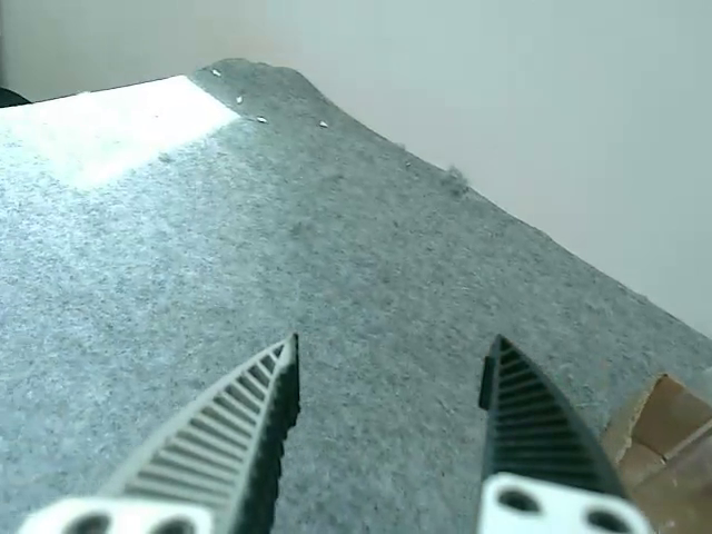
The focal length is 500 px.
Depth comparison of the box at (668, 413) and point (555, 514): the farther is the box at (668, 413).
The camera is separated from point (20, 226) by 292 millimeters.
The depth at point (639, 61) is 405 millimeters.
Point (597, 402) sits 341 millimeters from the camera.
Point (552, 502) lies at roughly 73 millimeters from the camera.
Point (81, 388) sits 241 millimeters from the camera.
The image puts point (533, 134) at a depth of 487 millimeters.
